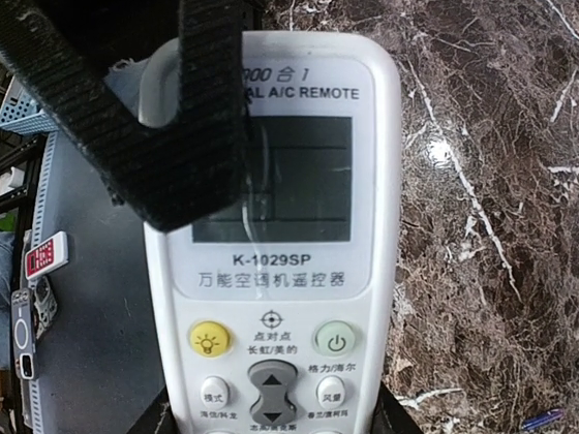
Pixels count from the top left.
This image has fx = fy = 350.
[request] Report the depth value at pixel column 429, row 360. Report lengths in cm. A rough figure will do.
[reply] about 29 cm
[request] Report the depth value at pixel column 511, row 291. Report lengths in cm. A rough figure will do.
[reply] about 28 cm
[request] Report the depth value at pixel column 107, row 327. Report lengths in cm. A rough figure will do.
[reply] about 43 cm
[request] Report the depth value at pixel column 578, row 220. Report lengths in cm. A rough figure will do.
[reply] about 26 cm
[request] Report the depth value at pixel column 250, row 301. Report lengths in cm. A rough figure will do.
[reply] about 7 cm
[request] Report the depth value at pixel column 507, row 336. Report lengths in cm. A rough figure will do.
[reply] about 27 cm
